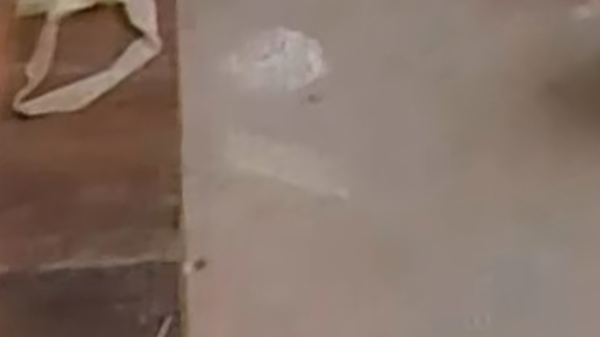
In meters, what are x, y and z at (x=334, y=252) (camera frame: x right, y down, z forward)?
(0.017, 0.041, 0.600)

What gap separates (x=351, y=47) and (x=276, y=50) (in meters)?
0.043

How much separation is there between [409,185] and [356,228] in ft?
0.131

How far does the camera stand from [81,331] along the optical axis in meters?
1.464

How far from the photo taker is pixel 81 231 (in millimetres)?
1521

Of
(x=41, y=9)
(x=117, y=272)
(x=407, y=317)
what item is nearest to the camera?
(x=407, y=317)

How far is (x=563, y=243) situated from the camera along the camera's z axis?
612 mm

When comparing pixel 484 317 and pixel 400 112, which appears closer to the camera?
pixel 484 317

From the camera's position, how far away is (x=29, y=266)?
150.7cm

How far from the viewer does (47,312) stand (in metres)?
1.469

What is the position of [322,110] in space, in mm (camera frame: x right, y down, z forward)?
(12, -31, 653)

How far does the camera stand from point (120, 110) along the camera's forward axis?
163.6 centimetres

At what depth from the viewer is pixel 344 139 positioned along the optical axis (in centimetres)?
64.3

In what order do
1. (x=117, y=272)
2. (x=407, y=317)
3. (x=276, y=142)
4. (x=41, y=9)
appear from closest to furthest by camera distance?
(x=407, y=317), (x=276, y=142), (x=117, y=272), (x=41, y=9)

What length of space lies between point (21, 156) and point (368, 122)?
3.388 ft

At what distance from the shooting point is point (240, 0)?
0.702 metres

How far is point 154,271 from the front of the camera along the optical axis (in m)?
1.491

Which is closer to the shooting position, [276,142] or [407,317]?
[407,317]

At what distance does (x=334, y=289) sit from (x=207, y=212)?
73mm

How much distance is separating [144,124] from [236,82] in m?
0.970

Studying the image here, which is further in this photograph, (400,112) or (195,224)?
(400,112)

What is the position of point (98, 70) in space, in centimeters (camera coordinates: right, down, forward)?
(-28.2, -13.6, 169.6)

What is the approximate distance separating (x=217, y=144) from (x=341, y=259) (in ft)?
0.289
